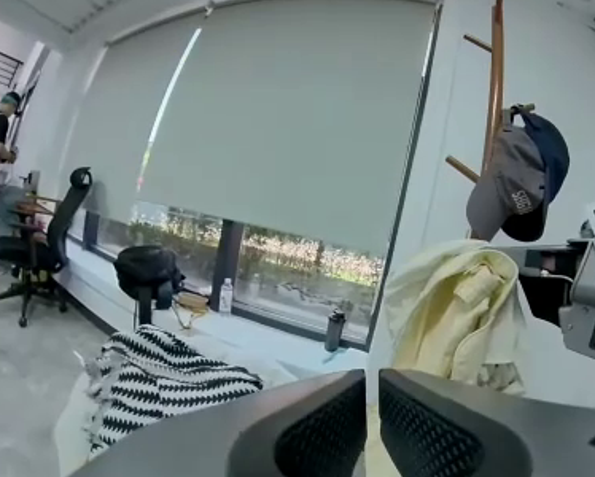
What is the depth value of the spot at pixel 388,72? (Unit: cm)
108.5 cm
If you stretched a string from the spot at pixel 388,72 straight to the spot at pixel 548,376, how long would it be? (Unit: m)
1.700 m
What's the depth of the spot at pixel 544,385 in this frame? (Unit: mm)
566 mm
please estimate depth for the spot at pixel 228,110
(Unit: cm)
141.6 cm
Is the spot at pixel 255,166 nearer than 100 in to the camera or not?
Yep
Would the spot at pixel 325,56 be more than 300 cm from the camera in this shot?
Nope
